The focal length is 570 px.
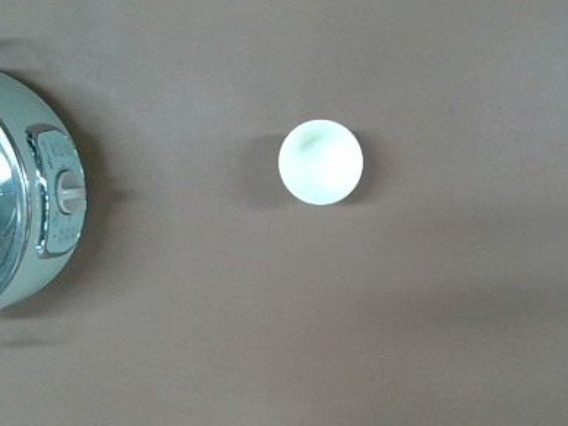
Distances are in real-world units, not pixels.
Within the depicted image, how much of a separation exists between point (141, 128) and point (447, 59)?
0.325 m

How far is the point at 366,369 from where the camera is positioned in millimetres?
623

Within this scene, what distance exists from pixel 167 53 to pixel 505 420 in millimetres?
548

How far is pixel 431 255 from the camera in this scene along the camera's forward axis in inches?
23.86

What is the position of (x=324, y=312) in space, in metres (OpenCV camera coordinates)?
(0.045, 0.110, 0.619)

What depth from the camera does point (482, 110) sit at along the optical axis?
58.8 cm

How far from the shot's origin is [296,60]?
59.3 centimetres

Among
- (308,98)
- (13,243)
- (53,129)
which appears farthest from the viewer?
(308,98)

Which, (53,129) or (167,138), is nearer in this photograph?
(53,129)

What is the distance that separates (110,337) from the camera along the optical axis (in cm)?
63.5

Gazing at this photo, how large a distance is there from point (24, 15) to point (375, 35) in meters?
0.357

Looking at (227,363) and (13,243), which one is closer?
(13,243)

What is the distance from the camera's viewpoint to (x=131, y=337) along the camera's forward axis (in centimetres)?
63.4

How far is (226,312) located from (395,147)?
0.841 ft

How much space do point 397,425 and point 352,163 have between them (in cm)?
31.3

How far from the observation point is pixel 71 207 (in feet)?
1.759

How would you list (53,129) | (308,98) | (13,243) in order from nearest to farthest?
(13,243) → (53,129) → (308,98)

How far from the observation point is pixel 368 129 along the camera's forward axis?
0.596m

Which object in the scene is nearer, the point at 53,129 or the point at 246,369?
the point at 53,129

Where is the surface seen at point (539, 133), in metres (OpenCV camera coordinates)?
(0.270, -0.084, 0.587)

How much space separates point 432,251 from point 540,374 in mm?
192

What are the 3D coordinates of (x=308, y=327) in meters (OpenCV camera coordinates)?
(0.027, 0.127, 0.622)

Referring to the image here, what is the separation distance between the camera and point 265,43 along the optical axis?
23.35 inches
